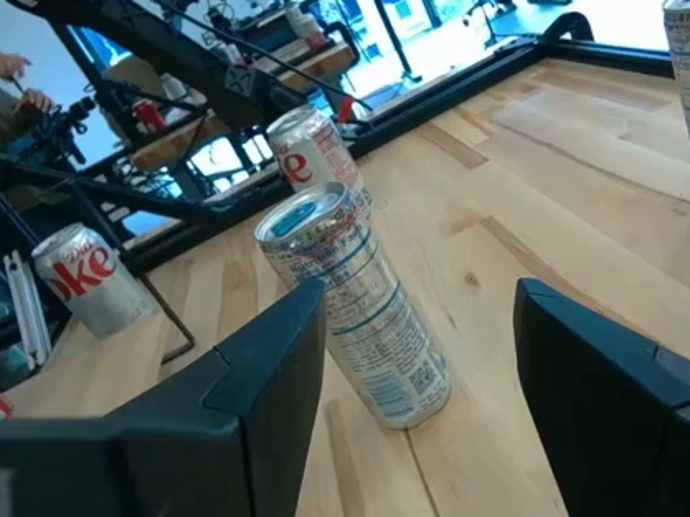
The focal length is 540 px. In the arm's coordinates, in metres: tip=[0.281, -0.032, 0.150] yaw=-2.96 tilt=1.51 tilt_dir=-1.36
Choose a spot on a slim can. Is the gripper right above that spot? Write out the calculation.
Slim can: pixel (357, 311)
Where the gripper would land: below the image
Offset right in the image ≈ -0.058 m
Offset up in the image ≈ 0.127 m
Image right, in the arm's axes = (cos(yaw), sin(yaw)) = (cos(-2.96), sin(-2.96)) = (-0.984, -0.181)
Image up, in the arm's axes = (-sin(yaw), cos(yaw)) = (0.181, -0.984)
Move = offset right * image right + offset up * image up = -0.058 * (-0.984, -0.181) + 0.127 * (0.181, -0.984) = (0.080, -0.114) m
Goal = tip + move = (0.281, -0.032) + (0.080, -0.114) = (0.361, -0.146) m
Length of the move = sqrt(0.080^2 + (-0.114)^2) = 0.139 m
Lined up (within 0.02 m)? 0.139 >= 0.02, so no
